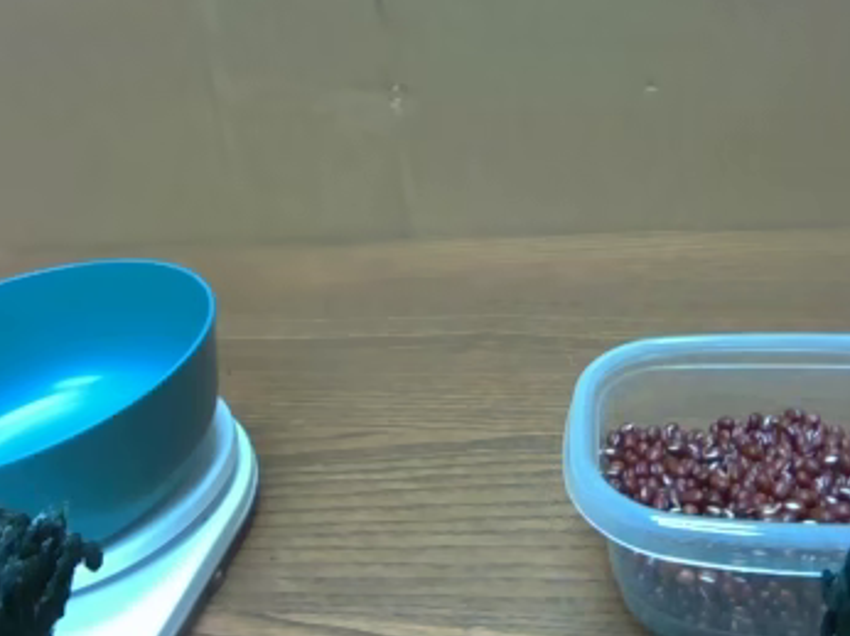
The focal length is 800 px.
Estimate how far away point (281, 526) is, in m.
0.37
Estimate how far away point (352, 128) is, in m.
0.63
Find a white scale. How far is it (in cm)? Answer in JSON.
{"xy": [163, 566], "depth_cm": 31.9}
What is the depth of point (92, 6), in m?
0.62
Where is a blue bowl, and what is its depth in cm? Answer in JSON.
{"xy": [20, 401], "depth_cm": 39.6}
